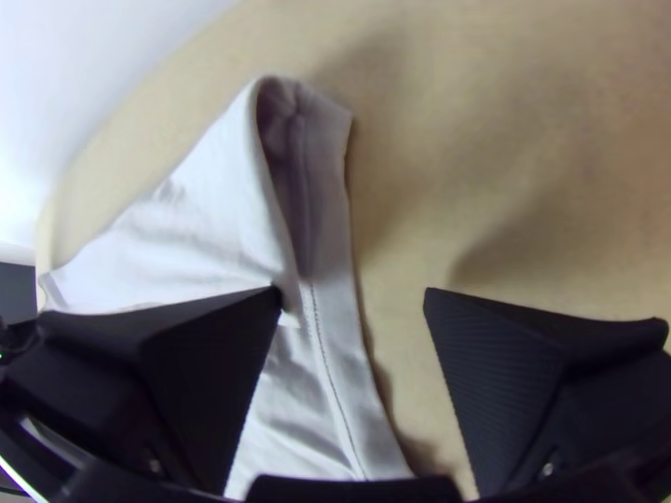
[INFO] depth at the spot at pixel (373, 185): 14.0 cm
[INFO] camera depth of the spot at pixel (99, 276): 25.1 cm
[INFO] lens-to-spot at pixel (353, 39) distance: 14.9 cm
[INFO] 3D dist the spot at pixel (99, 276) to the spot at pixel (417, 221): 29.5 cm
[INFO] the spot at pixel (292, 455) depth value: 15.2 cm
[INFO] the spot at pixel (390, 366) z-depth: 13.2 cm
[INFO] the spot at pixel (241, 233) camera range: 15.0 cm
